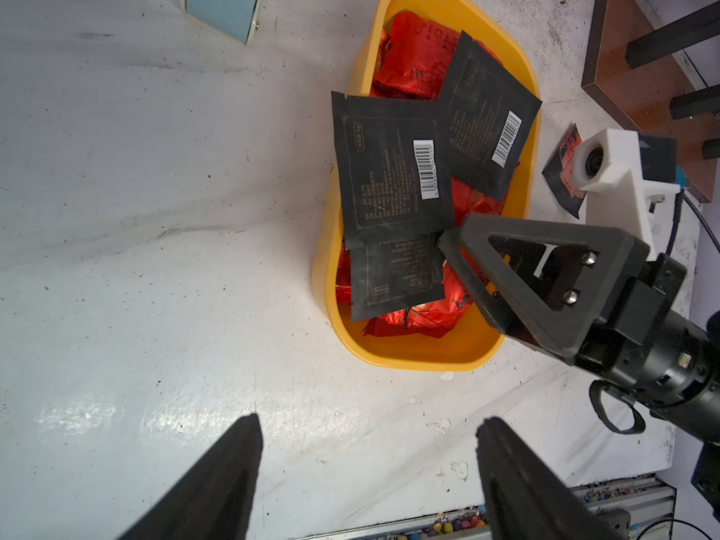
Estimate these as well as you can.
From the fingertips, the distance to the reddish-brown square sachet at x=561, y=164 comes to 15.9 inches.
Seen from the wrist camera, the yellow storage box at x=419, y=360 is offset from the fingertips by 1.2 inches to the right.
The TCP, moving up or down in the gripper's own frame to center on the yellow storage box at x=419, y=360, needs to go 2.5 inches down.
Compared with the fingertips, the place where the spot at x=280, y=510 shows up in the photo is lower.
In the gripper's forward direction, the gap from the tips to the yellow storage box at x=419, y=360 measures 3.8 inches.
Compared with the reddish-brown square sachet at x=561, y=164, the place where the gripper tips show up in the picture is lower.
